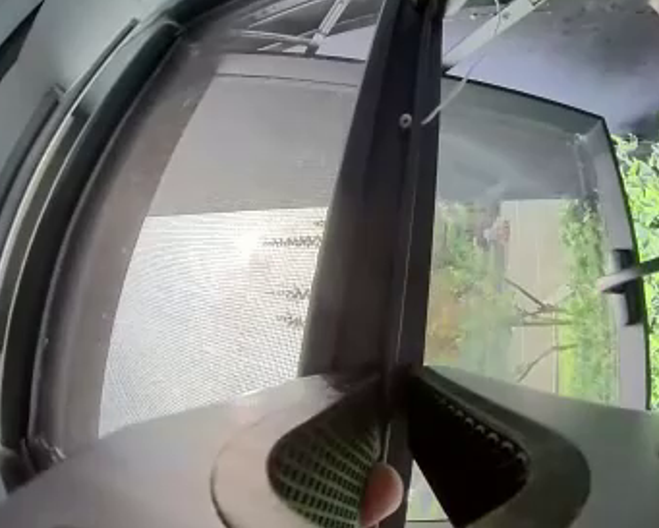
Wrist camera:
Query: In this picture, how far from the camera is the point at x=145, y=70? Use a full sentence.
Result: Relative to the camera, the point at x=145, y=70 sits at a depth of 0.400 m.
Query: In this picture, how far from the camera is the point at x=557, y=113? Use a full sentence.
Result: Relative to the camera, the point at x=557, y=113 sits at a depth of 0.377 m.
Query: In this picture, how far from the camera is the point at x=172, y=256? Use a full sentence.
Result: Relative to the camera, the point at x=172, y=256 sits at a depth of 0.417 m.
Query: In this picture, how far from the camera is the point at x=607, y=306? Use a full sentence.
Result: Relative to the camera, the point at x=607, y=306 sits at a depth of 0.328 m.
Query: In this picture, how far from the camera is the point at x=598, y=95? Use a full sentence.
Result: Relative to the camera, the point at x=598, y=95 sits at a depth of 0.373 m.
